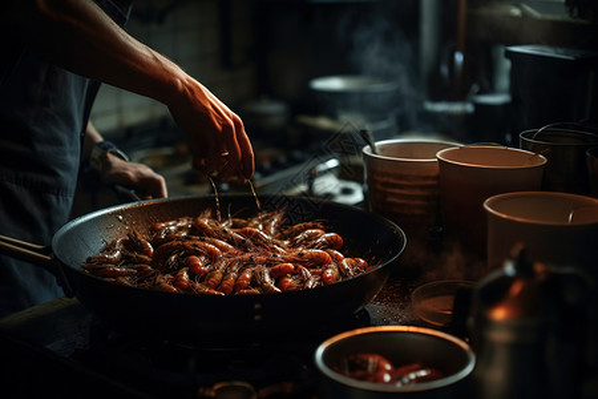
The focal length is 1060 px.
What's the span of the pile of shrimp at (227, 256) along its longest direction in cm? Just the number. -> 32.1
